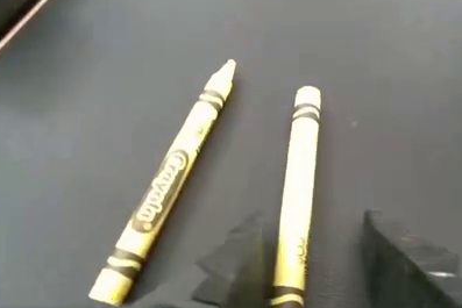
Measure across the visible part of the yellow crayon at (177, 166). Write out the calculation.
Physical span ≈ 9.0 cm
Edge pixels: (104, 301), (235, 63)
Apparent span = √((235 − 104)² + (301 − 63)²) = 272 px
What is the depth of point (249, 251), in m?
0.084
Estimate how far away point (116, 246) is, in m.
0.106
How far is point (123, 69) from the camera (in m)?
0.153
